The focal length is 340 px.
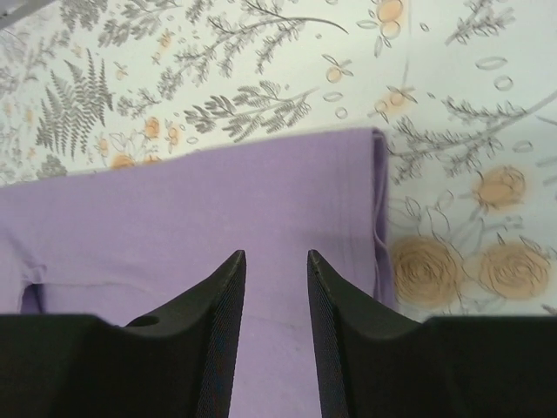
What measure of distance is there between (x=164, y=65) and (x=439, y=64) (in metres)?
0.206

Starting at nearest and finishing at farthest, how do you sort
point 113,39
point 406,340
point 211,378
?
point 406,340 → point 211,378 → point 113,39

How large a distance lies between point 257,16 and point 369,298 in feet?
0.667

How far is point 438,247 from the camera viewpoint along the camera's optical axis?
0.176 meters

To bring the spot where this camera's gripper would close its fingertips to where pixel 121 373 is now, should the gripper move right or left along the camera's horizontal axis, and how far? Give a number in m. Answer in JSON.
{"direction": "left", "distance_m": 0.018}

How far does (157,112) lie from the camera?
0.920ft

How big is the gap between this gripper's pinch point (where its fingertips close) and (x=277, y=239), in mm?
75

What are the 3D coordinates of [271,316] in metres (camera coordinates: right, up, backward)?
(-0.005, -0.071, -0.234)

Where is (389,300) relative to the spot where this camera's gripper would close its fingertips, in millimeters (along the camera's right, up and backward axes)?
(63, -30, -39)

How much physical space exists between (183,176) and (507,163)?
0.213 meters

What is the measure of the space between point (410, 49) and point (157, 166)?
20.6 centimetres

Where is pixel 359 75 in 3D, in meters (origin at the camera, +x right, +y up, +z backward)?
(0.045, 0.077, -0.190)

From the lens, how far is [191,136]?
263 millimetres

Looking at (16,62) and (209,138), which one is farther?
(16,62)

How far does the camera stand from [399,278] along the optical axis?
0.188 meters

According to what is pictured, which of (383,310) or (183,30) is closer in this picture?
(383,310)

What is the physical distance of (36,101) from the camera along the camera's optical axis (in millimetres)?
389

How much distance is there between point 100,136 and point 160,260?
0.139 meters

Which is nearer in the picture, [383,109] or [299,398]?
[383,109]

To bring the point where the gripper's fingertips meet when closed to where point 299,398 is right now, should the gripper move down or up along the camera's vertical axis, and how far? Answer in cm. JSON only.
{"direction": "down", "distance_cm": 10.5}

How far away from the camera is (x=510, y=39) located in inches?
6.01

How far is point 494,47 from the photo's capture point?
0.156m

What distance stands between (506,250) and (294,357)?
0.466 feet

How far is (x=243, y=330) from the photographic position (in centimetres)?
24.9

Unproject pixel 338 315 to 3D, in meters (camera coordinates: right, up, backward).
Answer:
(0.014, -0.024, -0.079)

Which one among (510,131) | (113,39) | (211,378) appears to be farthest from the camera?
(113,39)

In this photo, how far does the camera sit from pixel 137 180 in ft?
0.981
